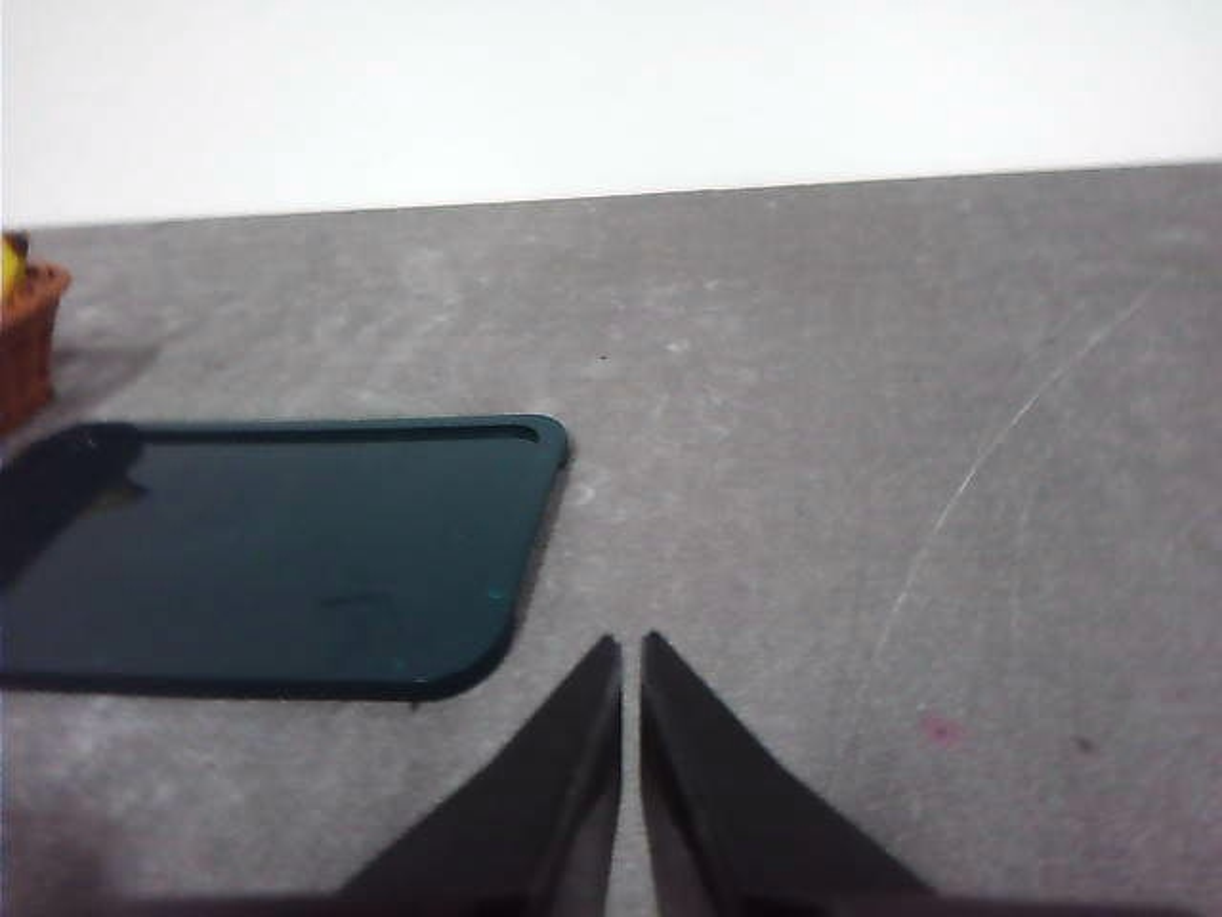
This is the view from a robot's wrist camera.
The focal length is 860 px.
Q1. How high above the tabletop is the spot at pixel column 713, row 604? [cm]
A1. 0.0 cm

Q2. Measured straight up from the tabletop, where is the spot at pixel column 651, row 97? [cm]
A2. 7.2 cm

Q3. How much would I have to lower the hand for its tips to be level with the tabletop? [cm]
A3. 11.5 cm

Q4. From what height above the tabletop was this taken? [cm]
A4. 20.8 cm

